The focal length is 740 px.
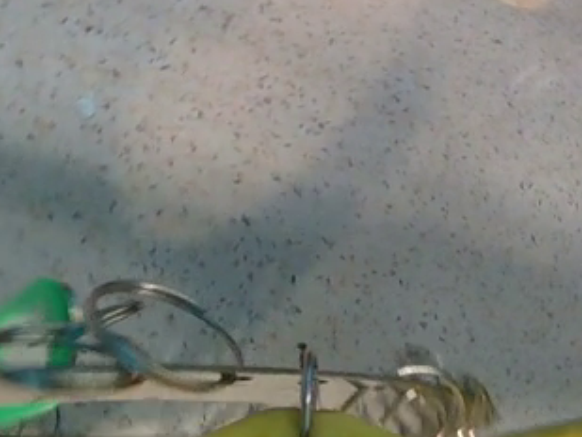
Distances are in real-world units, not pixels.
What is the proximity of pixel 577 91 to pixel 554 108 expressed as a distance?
1.57 inches

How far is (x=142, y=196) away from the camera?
0.844 feet

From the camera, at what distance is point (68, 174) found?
0.243 meters

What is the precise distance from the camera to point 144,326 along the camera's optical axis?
242 mm

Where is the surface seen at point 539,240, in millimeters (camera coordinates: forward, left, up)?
(402, -136, -12)

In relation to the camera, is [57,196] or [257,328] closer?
[57,196]

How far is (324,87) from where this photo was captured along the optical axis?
334 millimetres

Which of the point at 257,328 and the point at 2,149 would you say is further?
the point at 257,328

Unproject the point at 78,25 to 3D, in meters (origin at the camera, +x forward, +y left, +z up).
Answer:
(0.263, 0.077, 0.070)

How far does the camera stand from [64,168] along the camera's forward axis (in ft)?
0.795

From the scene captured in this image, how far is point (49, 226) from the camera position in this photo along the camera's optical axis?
23.3 cm

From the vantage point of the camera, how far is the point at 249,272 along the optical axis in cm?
27.5

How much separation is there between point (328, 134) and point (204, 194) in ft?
0.253

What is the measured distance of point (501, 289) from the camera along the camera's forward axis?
36.7 centimetres

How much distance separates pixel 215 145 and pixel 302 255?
0.181 ft

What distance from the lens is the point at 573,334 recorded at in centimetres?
39.3

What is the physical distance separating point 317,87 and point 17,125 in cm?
14.1

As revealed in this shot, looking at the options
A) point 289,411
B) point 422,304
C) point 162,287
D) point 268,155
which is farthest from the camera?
point 422,304

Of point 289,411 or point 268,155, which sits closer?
point 289,411

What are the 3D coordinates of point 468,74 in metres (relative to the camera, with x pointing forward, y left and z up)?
(0.413, -0.101, 0.082)

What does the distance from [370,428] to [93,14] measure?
0.737ft

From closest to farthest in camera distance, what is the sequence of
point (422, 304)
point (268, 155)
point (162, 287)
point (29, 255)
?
point (29, 255) → point (162, 287) → point (268, 155) → point (422, 304)

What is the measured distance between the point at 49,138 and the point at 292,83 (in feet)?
0.387
